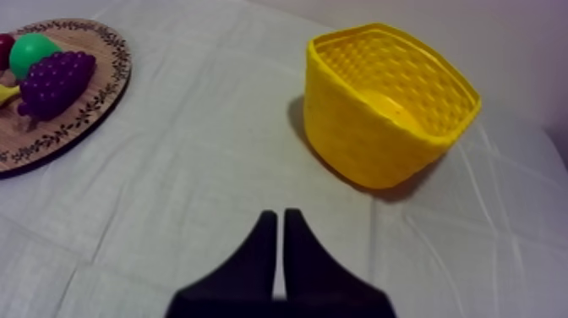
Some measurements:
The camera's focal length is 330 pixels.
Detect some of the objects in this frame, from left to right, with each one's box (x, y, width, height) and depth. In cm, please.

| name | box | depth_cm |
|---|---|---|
| round wooden tray | [0, 19, 131, 159] | 25.2 |
| green toy fruit | [9, 33, 52, 47] | 27.7 |
| purple toy grapes | [18, 52, 78, 69] | 26.4 |
| yellow plastic basket | [303, 24, 178, 165] | 45.1 |

